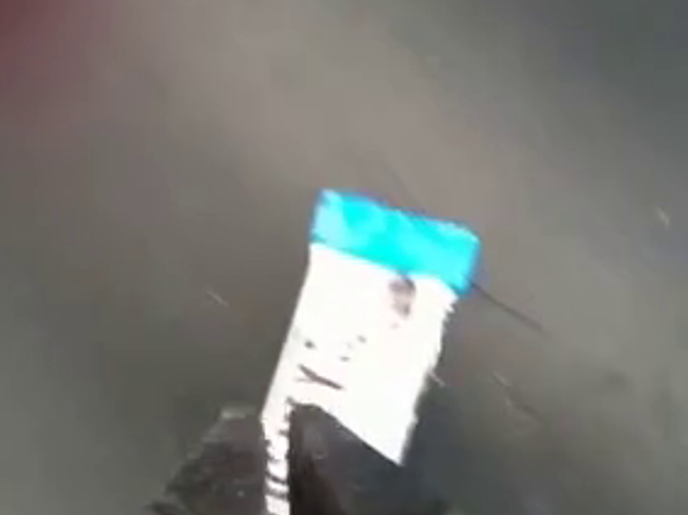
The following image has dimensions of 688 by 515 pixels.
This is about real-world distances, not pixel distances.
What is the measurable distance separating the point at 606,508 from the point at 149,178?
12.7 centimetres

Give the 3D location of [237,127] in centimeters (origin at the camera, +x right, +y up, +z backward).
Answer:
(-2.6, 3.1, -18.8)

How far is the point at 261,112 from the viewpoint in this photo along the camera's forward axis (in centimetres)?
18.8

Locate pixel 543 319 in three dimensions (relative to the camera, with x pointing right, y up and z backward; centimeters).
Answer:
(4.3, -1.4, -18.3)

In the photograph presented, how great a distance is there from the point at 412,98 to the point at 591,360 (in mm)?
71

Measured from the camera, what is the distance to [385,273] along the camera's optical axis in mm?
183

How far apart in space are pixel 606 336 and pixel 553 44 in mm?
66

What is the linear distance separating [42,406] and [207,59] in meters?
0.09

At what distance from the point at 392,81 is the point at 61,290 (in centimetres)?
9.2

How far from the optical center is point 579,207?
0.607ft

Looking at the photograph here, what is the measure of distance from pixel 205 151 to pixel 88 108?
32mm

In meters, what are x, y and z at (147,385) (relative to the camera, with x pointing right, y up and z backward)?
(-0.047, -0.030, -0.182)

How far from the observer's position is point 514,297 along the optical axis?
183mm

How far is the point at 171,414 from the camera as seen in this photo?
18.1 centimetres

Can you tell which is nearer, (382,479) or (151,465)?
(382,479)

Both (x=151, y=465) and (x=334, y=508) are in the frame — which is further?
(x=151, y=465)

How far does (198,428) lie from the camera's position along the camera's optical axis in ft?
0.59

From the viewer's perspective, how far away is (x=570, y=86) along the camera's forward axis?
0.19 metres

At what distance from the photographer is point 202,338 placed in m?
0.18

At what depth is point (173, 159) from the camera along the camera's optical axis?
0.19 m

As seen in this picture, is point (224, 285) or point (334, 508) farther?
point (224, 285)
